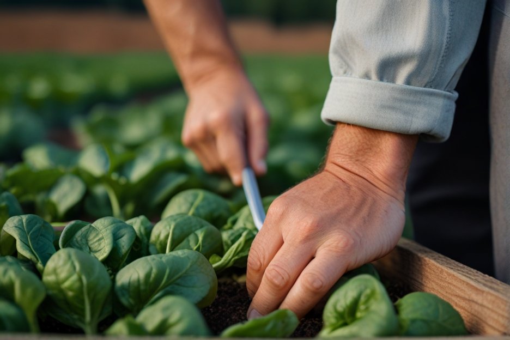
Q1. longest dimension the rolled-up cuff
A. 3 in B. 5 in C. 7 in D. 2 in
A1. B

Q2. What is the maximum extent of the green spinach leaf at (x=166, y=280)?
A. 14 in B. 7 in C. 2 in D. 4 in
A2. D

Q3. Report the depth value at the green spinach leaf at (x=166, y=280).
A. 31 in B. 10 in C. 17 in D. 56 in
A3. A

